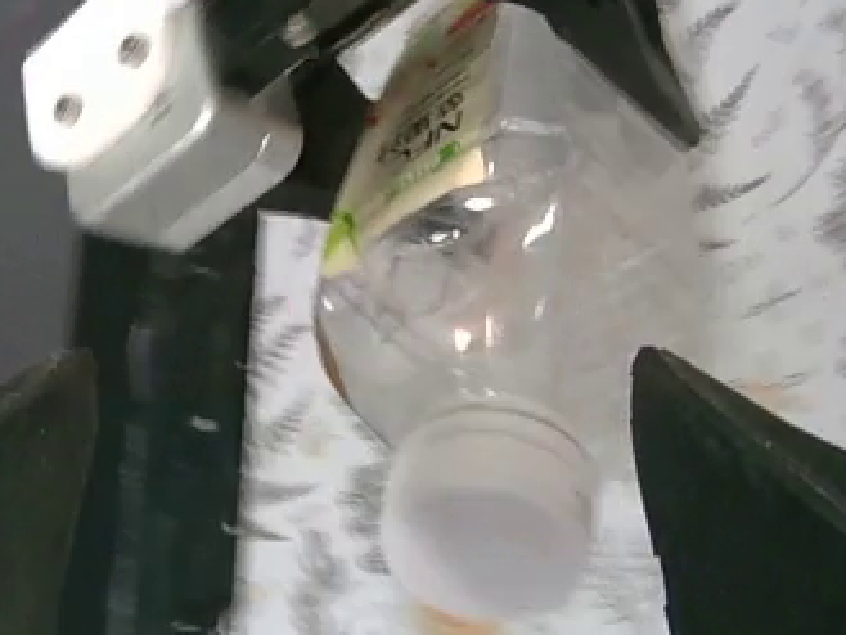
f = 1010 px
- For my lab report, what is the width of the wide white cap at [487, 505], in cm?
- Approximately 3.8cm
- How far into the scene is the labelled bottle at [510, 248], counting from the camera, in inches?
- Approximately 8.0in
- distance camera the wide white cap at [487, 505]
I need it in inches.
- Approximately 6.9in
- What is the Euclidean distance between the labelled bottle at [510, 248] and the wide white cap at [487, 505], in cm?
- Approximately 5.3cm
